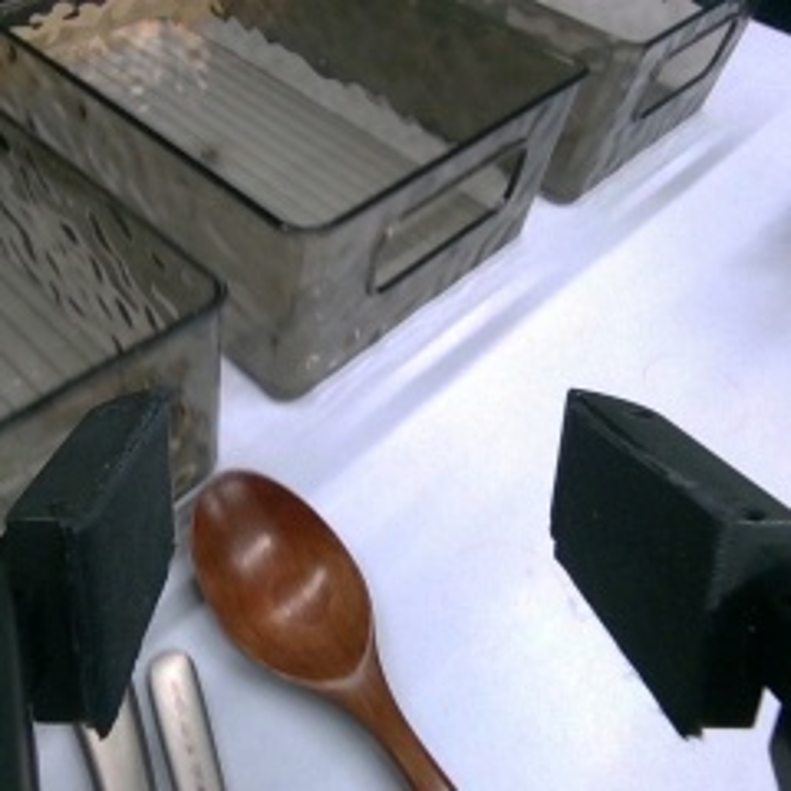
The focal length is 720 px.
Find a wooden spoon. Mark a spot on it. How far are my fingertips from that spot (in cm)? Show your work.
Where the fingertips would meet: pixel (364, 443), depth ≈ 11.4 cm
Wooden spoon: pixel (281, 578), depth ≈ 19.7 cm
Ahead = object depth − fingertip depth = 19.7 − 11.4 = 8.3 cm
Right of the fingertips ≈ -1.6 cm
Down from the fingertips ≈ 4.3 cm
Total distance = √(ahead² + right² + down²) = √(8.3² + (-1.6)² + 4.3²) = 9.5 cm
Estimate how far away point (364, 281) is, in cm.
23.1
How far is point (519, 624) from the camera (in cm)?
21.1
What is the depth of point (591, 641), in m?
0.210
